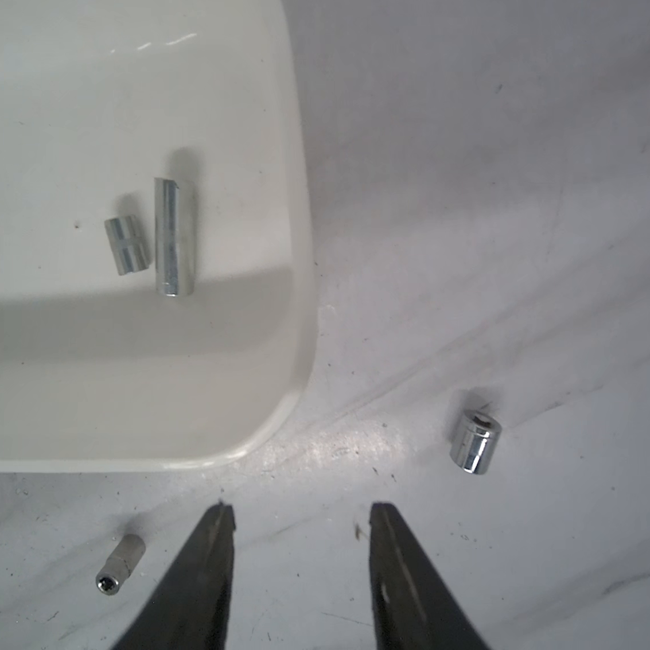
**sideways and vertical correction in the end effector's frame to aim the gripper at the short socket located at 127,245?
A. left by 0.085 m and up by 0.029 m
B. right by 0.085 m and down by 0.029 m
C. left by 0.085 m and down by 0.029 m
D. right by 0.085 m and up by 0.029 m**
A

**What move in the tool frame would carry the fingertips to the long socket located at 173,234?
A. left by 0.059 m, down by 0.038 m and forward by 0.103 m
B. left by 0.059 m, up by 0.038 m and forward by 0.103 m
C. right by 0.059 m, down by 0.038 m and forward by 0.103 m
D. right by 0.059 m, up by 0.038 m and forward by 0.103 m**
B

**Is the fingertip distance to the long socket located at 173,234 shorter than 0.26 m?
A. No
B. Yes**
B

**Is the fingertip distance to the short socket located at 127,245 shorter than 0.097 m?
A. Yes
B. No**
B

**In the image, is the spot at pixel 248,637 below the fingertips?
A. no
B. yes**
B

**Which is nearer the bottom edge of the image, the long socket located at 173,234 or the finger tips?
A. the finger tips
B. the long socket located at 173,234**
A

